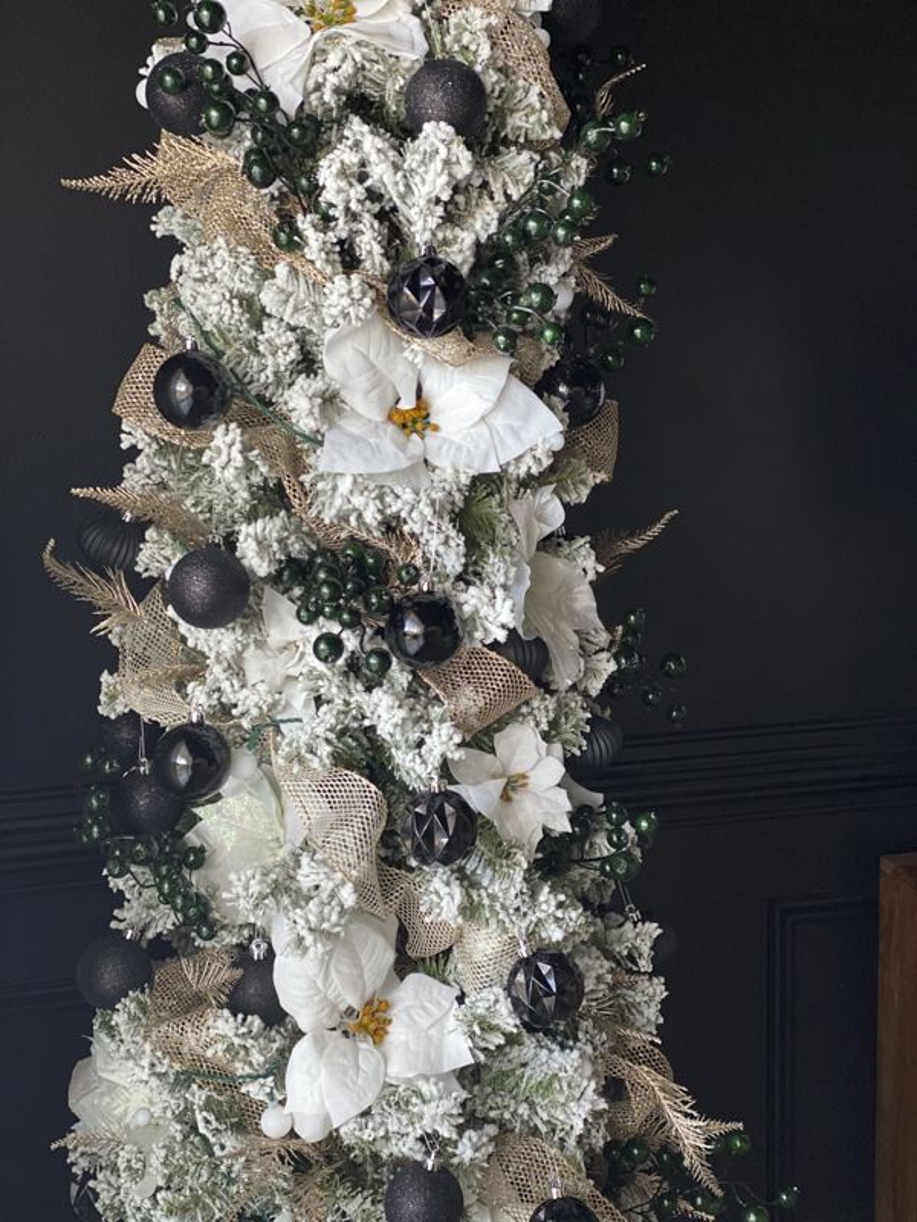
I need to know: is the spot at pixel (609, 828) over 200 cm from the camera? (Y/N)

N

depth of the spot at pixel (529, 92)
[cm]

148 cm

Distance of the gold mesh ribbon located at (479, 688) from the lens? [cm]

151 cm

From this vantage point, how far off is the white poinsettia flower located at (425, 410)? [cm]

149 cm

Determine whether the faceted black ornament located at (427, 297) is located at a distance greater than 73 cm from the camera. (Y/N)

Y

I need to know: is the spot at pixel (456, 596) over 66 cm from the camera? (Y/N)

Y

